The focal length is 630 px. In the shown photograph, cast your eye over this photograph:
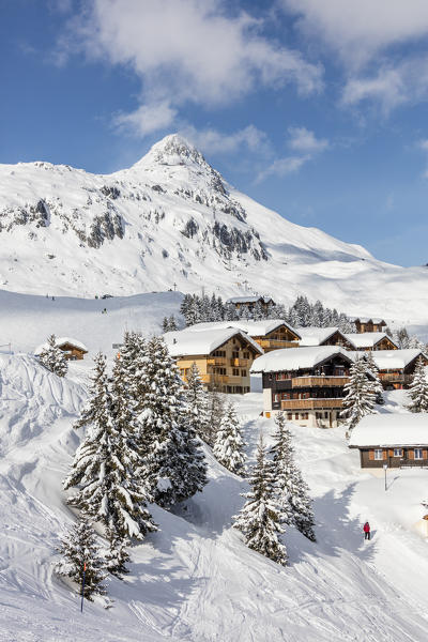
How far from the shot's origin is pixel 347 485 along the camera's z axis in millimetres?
46938

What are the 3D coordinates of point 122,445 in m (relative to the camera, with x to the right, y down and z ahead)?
(-3.30, 4.50, 22.69)

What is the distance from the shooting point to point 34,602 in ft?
50.0

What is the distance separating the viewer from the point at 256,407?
6906 centimetres

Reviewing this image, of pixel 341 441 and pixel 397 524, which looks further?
pixel 341 441

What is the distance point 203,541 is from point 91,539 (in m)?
10.4

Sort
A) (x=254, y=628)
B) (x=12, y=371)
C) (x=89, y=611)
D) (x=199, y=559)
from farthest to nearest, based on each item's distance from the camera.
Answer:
(x=12, y=371) > (x=199, y=559) > (x=254, y=628) > (x=89, y=611)

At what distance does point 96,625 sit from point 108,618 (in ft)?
4.07

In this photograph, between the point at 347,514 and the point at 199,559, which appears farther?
the point at 347,514

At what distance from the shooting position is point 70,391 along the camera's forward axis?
31.3 m

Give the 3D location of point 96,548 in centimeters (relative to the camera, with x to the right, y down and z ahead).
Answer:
(-327, 634, 1752)

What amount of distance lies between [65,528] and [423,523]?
1043 inches

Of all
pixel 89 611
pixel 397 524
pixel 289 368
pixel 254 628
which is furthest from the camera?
pixel 289 368

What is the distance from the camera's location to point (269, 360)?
6875 centimetres

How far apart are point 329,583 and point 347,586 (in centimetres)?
105

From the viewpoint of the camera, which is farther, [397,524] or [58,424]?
[397,524]

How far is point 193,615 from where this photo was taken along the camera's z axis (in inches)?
769

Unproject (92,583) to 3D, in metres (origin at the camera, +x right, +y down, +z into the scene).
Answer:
(-3.38, 7.32, 17.52)

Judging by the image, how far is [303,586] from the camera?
25672mm

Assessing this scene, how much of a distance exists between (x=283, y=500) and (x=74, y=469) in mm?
15283

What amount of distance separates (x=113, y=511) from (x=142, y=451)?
777 cm

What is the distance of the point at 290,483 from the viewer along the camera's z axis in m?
35.7

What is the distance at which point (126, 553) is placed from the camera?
20.7 meters
